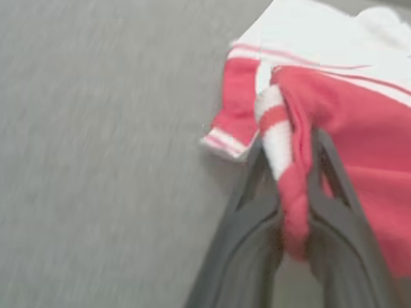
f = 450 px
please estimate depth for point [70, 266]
Around 0.20 meters
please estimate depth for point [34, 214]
Around 0.21 meters
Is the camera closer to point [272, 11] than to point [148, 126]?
No
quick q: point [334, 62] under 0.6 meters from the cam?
Yes
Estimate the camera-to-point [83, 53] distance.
Around 0.27 meters
